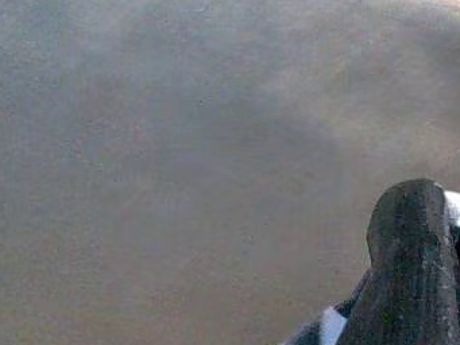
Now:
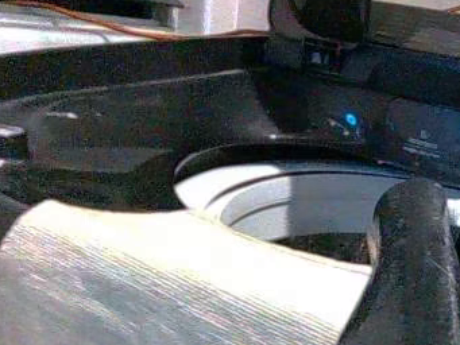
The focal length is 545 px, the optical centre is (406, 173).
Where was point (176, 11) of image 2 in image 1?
out of view
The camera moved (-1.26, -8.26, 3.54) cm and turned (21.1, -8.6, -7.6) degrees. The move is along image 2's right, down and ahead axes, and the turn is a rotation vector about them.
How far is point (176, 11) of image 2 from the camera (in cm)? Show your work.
Match in image 1: out of view, so can't triangulate
Estimated depth ≈ 111.0 cm
